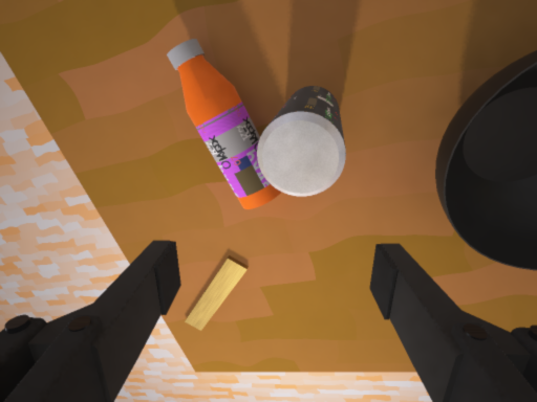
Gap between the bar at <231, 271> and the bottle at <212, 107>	10.3 cm
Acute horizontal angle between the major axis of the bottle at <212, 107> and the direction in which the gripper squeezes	63 degrees
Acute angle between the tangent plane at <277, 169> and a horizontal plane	0 degrees
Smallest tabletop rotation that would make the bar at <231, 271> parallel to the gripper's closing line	60 degrees
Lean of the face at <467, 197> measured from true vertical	40 degrees
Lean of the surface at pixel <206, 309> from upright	90 degrees
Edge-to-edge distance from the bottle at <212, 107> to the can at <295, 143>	2.5 cm
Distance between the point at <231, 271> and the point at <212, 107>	23.0 cm
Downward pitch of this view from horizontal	60 degrees
